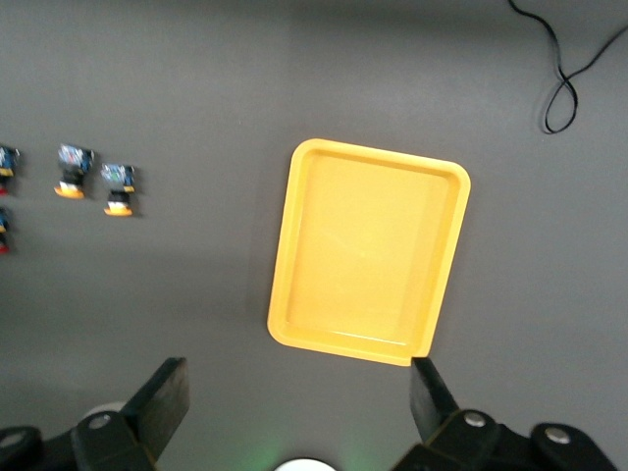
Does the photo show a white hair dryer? nope
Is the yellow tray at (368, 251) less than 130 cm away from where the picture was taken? yep
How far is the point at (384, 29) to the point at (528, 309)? around 49.0 cm
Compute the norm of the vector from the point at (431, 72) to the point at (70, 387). around 83.1 cm
